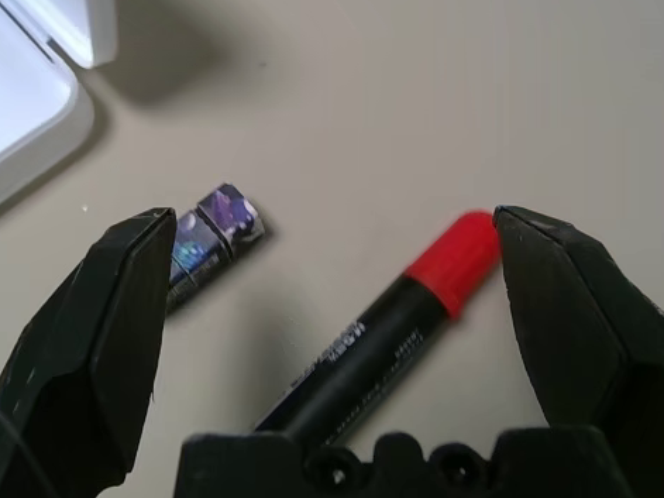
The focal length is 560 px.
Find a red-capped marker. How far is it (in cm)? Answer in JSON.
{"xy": [346, 383], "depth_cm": 13.9}
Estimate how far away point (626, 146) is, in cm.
17.6
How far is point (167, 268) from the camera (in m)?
0.12
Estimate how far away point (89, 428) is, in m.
0.08
